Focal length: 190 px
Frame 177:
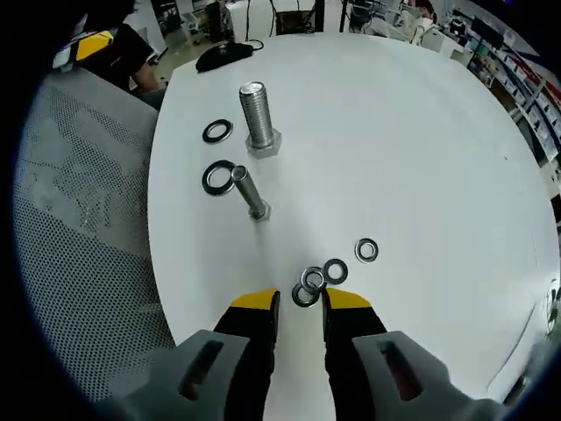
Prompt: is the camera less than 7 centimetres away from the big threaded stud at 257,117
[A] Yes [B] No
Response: [B]

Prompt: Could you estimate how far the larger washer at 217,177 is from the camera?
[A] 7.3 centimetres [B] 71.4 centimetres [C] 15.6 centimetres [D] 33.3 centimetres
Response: [C]

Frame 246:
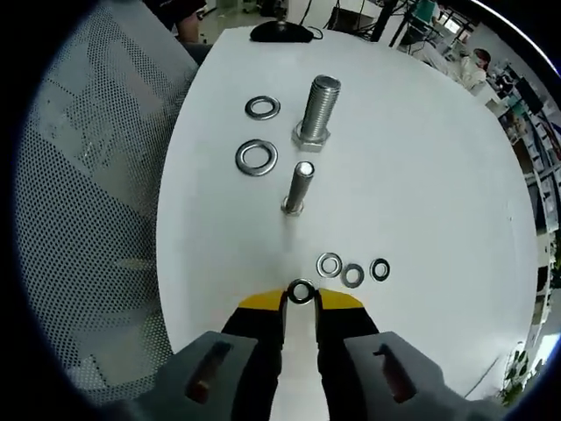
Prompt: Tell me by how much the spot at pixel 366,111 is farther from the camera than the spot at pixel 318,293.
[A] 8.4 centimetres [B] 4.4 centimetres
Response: [A]

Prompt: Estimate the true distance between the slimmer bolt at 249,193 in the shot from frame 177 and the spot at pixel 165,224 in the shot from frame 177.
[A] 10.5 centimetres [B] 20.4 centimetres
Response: [A]

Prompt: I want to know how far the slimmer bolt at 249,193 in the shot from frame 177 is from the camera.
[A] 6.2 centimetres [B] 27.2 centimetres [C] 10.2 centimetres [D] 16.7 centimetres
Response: [C]

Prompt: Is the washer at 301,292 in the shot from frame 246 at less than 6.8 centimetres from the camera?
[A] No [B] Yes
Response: [A]

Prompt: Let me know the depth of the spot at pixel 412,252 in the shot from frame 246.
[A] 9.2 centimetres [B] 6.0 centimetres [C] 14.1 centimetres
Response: [C]

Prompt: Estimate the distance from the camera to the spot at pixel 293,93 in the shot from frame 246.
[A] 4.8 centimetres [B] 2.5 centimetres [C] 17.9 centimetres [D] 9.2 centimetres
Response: [C]

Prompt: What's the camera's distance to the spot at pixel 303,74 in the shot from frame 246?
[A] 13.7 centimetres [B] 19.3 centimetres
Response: [B]

